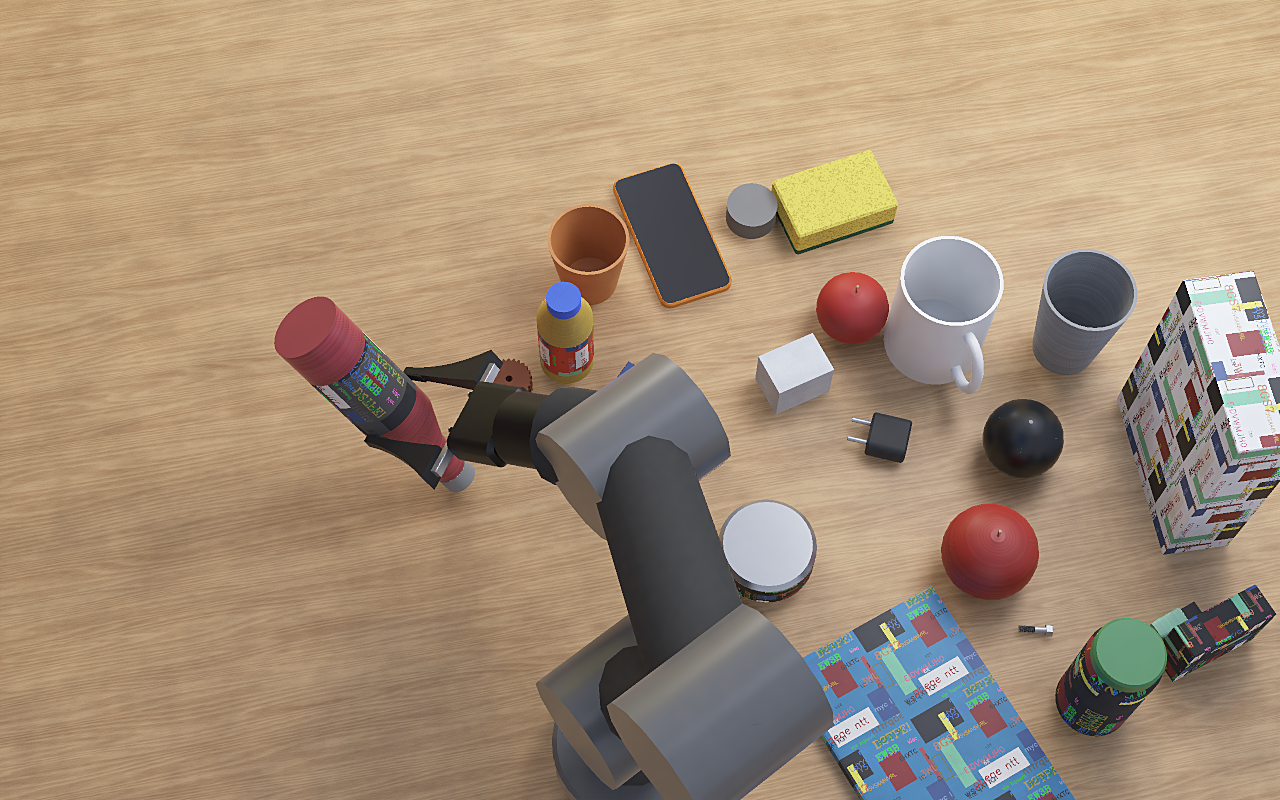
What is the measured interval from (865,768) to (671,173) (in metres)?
0.60

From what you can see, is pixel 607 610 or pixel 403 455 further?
pixel 607 610

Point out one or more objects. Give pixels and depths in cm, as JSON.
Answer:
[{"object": "cylinder", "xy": [751, 211], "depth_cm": 174.6}, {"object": "cup", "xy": [1085, 302], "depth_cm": 168.9}]

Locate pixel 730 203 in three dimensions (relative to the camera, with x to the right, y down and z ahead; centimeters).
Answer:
(8.5, -18.5, 175.0)

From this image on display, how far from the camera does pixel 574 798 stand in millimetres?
1502

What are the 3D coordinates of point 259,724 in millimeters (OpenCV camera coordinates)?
(-319, 272, 1552)

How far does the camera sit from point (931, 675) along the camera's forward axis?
156.3 cm

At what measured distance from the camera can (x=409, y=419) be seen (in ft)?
5.04

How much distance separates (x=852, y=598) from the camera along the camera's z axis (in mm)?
1606

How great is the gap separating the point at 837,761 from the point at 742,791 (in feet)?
1.28

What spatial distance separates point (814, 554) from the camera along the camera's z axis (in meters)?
1.59

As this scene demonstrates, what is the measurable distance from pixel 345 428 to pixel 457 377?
194mm

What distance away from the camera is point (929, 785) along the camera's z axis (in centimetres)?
152.3

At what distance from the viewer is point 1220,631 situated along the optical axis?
1524 mm

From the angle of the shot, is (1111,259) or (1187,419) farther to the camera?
(1111,259)

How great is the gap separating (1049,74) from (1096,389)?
0.35 meters

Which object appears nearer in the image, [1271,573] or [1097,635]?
[1097,635]

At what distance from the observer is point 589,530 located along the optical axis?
1.63 metres
